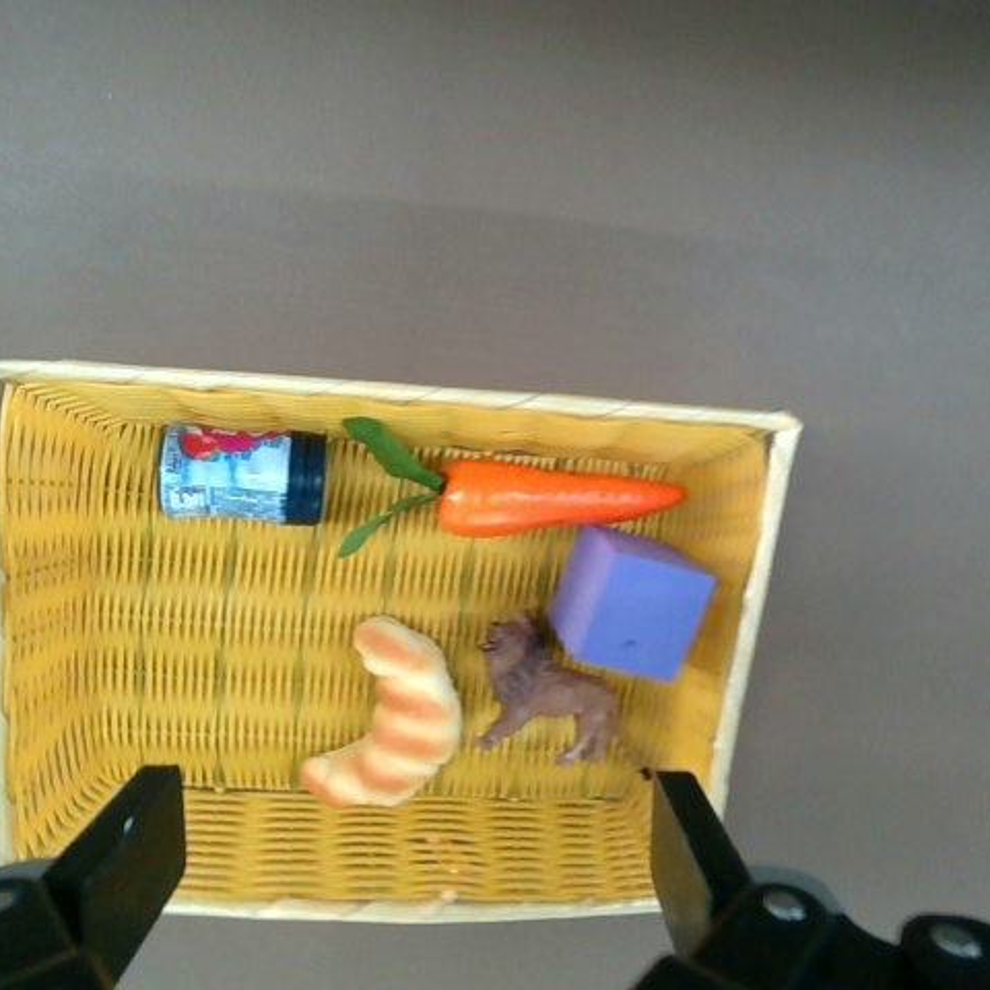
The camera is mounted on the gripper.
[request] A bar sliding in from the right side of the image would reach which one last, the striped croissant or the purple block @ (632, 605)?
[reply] The striped croissant
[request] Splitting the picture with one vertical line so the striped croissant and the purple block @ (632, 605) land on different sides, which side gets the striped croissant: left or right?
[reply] Left
